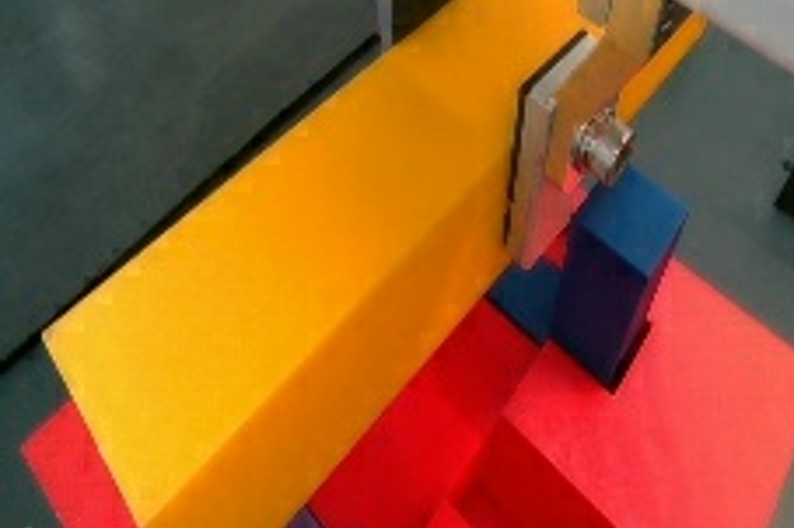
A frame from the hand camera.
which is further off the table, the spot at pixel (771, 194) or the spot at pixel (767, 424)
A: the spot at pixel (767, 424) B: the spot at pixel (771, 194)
A
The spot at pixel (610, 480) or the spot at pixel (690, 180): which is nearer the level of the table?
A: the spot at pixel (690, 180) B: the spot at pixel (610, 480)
A
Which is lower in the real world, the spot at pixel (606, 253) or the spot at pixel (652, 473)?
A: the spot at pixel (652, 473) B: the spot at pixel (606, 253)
A
